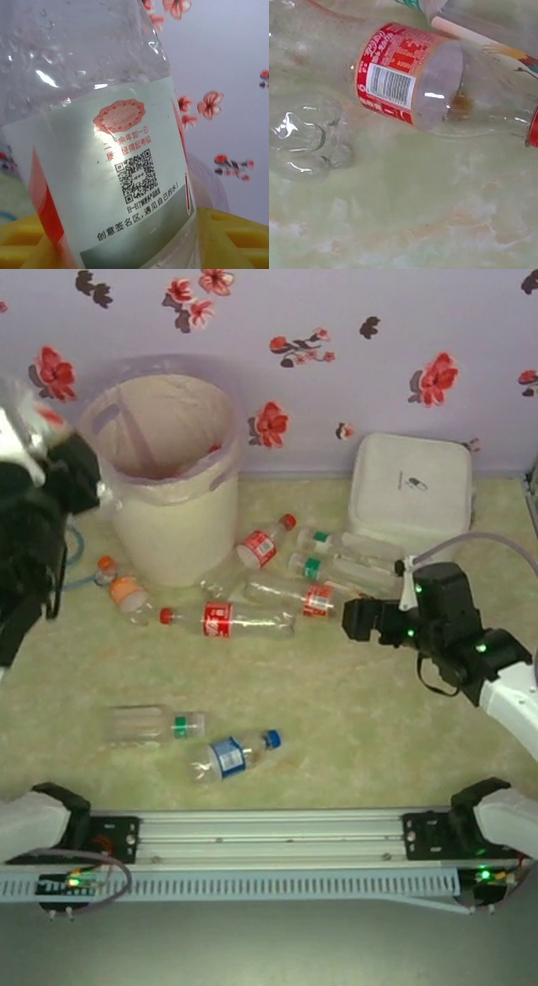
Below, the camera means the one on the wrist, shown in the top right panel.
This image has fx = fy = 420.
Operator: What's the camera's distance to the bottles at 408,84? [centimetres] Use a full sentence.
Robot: Along the camera's viewing axis, the bottles at 408,84 is 24.2 centimetres out.
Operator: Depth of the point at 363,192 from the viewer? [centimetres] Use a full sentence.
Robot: The point at 363,192 has a depth from the camera of 29.9 centimetres.
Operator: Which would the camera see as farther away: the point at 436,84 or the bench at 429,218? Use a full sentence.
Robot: For the point at 436,84 versus the bench at 429,218, the deeper object is the bench at 429,218.
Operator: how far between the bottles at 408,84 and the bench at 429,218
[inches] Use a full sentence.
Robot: Measured point to point, the bottles at 408,84 and the bench at 429,218 are 3.6 inches apart.
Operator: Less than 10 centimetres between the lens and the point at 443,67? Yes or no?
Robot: No.
